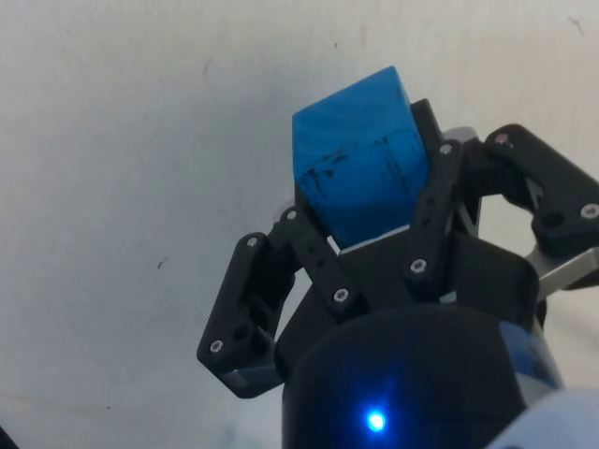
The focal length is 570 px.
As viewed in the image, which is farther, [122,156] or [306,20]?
[122,156]

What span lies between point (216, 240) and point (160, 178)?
0.07m

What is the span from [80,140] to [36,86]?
0.04 m

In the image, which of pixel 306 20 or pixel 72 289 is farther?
pixel 72 289

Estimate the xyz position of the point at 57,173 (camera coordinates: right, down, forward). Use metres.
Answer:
(-0.174, -0.044, 0.410)

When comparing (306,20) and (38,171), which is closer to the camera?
(306,20)

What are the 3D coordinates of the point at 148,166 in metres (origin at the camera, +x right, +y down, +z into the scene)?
(-0.109, -0.049, 0.407)

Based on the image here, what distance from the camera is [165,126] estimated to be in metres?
0.39

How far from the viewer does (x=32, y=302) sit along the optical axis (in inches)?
19.30

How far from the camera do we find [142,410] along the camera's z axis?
1.937ft

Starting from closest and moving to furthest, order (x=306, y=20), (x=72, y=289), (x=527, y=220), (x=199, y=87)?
(x=306, y=20), (x=199, y=87), (x=527, y=220), (x=72, y=289)

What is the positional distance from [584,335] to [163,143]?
16.37 inches

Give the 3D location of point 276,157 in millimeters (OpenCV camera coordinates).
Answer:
(-18, -55, 405)

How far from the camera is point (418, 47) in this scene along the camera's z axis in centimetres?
35.9

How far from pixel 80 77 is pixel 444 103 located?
0.777 feet

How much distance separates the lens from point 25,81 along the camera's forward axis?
36.7 cm

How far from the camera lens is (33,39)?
350 mm

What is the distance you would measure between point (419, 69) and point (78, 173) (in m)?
0.25

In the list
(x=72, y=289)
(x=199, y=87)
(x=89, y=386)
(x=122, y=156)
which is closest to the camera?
(x=199, y=87)

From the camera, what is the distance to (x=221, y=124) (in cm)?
38.8

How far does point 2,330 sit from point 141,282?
14.3 centimetres

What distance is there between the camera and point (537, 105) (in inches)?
15.19

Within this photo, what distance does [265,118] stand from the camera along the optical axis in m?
0.39
